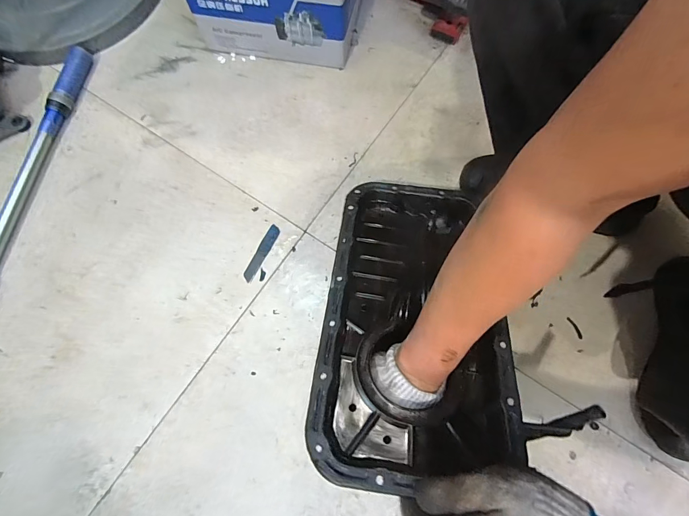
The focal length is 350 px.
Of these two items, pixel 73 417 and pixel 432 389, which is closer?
pixel 432 389

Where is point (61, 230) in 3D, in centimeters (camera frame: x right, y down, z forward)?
(-47.4, -4.6, 59.1)

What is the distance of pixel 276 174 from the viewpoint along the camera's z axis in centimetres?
60.8

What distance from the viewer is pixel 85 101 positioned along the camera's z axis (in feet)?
2.201

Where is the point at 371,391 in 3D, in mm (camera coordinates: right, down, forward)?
(31, 149, 392)

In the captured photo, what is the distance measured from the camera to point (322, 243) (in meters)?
0.571

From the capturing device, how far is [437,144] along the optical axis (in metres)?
0.620

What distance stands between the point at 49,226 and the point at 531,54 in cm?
72.7

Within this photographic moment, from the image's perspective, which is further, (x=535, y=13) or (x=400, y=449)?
(x=400, y=449)

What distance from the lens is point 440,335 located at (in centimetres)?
34.3

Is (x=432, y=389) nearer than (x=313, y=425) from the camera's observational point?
No

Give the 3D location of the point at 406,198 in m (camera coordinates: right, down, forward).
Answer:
(0.093, -0.089, 0.525)

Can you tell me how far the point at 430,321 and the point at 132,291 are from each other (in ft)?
1.537

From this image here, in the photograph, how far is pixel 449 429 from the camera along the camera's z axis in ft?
1.217

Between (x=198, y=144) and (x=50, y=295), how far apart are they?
34.0 centimetres

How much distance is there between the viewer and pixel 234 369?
51.9cm

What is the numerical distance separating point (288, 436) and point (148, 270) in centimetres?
33.6

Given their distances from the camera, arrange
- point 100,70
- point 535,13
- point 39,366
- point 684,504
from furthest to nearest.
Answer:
point 100,70 → point 39,366 → point 684,504 → point 535,13

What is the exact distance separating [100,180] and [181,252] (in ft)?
0.695

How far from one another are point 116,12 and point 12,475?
2.679ft

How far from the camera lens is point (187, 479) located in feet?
1.566

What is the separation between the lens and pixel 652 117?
16.3 centimetres

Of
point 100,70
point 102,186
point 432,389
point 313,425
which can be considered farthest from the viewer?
point 100,70
